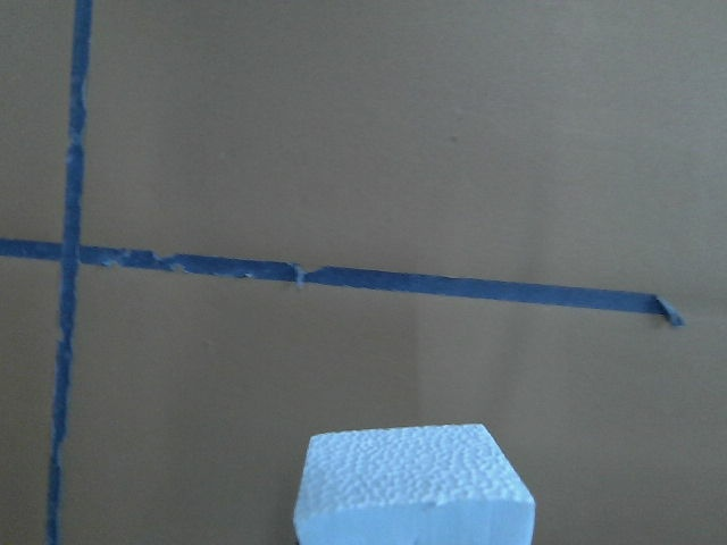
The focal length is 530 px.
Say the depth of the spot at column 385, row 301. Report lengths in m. Around 0.272 m.
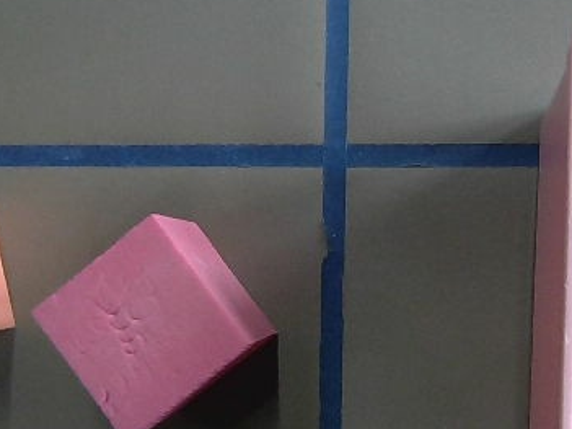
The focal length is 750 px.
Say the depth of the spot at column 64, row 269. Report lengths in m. Around 0.348 m.
